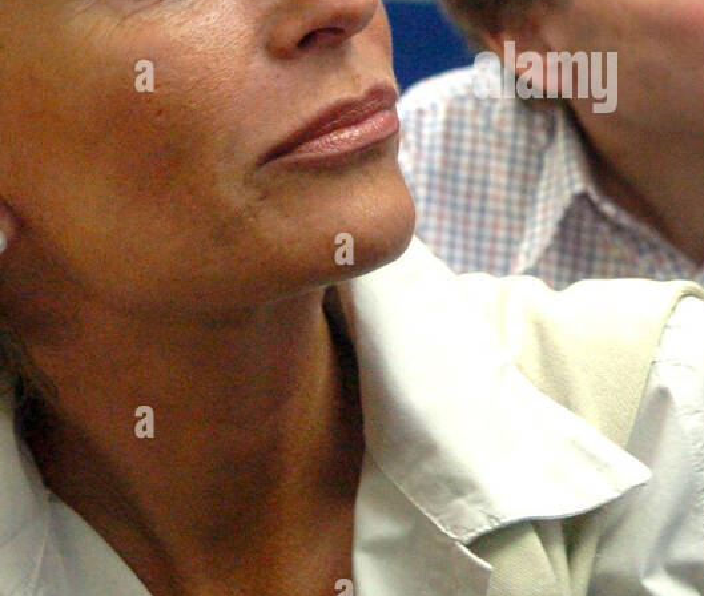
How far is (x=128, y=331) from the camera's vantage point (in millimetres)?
1049

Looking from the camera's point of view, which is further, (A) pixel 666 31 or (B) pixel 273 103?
(A) pixel 666 31

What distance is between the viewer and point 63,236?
99cm

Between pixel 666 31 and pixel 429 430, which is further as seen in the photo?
pixel 666 31

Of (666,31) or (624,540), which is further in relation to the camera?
(666,31)

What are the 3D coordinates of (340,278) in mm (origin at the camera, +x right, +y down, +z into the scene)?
(-6, -11, 947)

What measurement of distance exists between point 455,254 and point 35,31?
1.01m

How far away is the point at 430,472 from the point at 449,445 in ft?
0.07

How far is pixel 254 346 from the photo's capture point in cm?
103

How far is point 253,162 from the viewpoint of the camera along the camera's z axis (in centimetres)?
93

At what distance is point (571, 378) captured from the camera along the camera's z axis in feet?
3.40

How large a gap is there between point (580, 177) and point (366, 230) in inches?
36.5

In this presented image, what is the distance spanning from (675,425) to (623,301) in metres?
0.10

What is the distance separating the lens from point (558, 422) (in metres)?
1.00

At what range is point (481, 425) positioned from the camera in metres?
1.00

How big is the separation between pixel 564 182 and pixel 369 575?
0.91 metres

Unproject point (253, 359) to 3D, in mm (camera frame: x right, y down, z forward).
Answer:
(-59, 37, 1037)

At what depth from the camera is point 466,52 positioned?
9.13ft

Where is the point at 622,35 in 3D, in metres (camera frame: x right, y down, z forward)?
(0.30, -0.29, 1.81)

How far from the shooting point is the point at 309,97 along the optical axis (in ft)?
3.06

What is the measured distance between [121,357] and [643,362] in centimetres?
32
